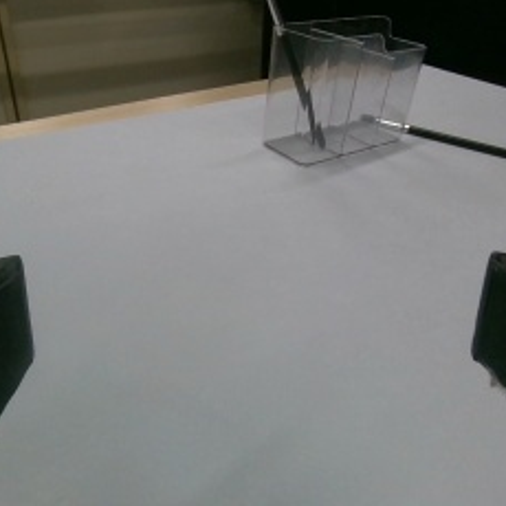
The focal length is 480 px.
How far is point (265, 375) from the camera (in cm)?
21.5
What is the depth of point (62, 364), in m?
0.216
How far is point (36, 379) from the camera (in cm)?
20.8
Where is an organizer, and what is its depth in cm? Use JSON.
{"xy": [346, 69], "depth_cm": 35.6}
